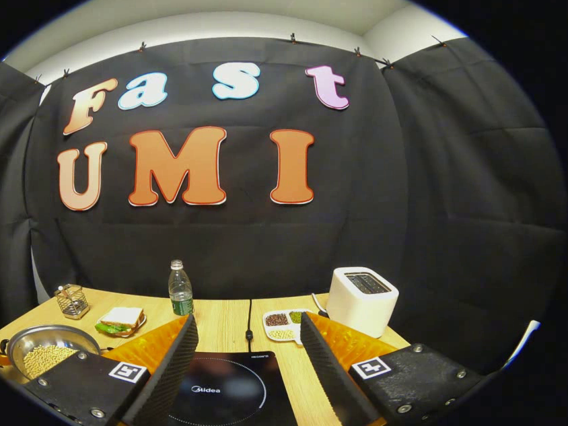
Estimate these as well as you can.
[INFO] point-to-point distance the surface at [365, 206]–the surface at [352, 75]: 71 cm
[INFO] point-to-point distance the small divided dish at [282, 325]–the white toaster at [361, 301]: 23 cm
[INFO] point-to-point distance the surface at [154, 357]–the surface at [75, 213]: 94 cm
